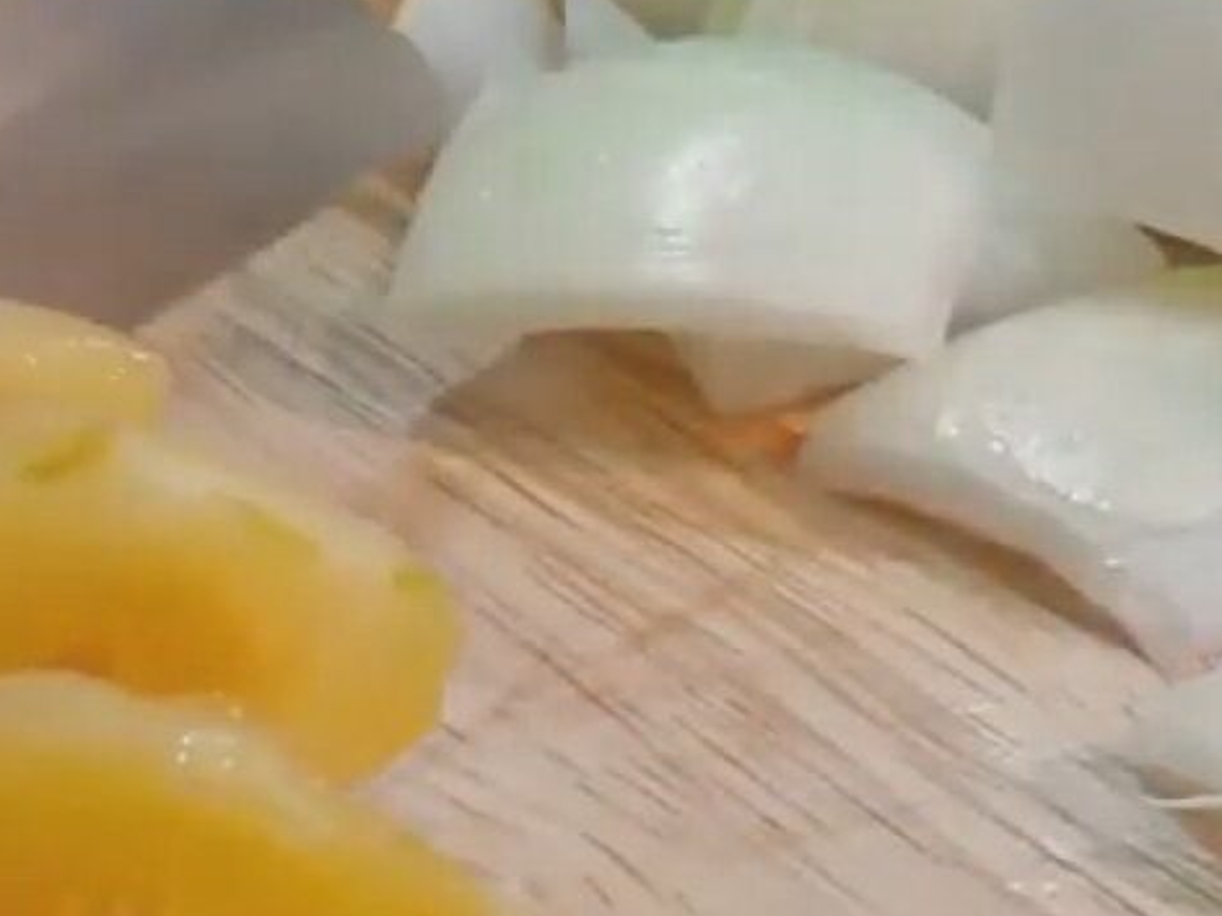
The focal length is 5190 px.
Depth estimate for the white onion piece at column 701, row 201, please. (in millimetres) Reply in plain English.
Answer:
Its depth is about 301 millimetres.
